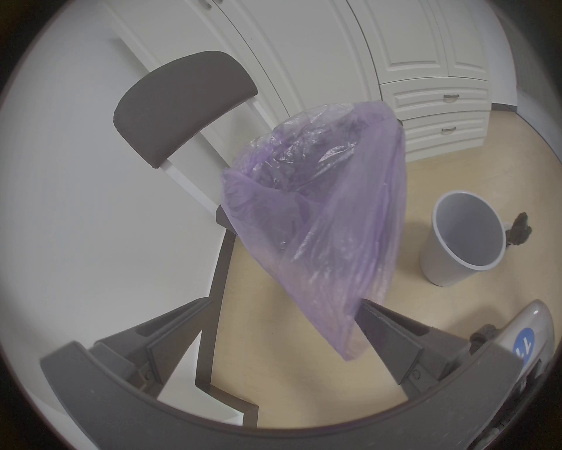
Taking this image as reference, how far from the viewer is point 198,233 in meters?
0.739

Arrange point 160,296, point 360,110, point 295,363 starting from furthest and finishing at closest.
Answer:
1. point 160,296
2. point 295,363
3. point 360,110

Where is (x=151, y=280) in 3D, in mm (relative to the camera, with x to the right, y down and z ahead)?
(-507, 213, 462)

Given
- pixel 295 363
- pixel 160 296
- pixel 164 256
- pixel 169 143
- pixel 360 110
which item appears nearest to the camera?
pixel 360 110

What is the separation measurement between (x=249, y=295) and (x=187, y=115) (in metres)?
0.726

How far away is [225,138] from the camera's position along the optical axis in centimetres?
63.8

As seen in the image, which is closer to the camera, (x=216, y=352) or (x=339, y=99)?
(x=339, y=99)

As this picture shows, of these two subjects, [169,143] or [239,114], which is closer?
[169,143]

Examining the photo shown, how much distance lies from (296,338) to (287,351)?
0.207ft

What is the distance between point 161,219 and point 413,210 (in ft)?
3.622

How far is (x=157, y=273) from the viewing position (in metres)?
0.495

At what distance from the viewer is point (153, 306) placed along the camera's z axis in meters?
0.433

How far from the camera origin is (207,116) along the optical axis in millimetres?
299

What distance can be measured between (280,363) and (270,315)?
200 mm

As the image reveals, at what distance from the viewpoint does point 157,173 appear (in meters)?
0.576

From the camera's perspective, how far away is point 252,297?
2.199 ft

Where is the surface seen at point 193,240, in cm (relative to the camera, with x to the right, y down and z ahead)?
(-43.8, 7.3, 70.1)

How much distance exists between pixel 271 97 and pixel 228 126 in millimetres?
230

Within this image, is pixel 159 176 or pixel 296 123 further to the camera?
pixel 159 176

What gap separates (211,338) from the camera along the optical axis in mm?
597

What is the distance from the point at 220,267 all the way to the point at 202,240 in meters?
0.183

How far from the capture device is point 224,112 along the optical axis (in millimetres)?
337

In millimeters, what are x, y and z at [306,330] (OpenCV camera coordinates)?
(95, 382, 486)
